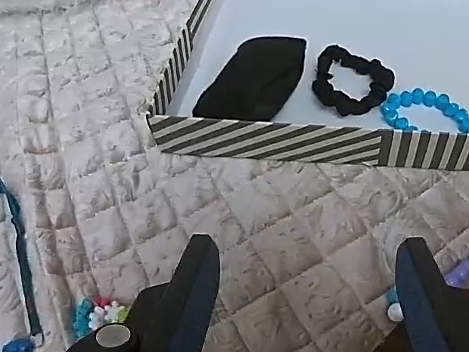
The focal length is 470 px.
Turned a quarter turn counterclockwise, would the blue lanyard sit above the black scrunchie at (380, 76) in the picture? Answer in JSON.
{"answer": "no"}
Seen from the camera, does reaching the black scrunchie from its right put the hand between the blue lanyard and the black scrunchie? Answer in JSON.
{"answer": "no"}
Pulled directly away from the camera, would the blue lanyard lead the way ahead of the black scrunchie? Answer in JSON.
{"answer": "no"}
Which wording, closer to or farther from, turns 'the black scrunchie is ___ the lens than the blue lanyard' into an incorrect statement? Answer in JSON.
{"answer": "closer to"}
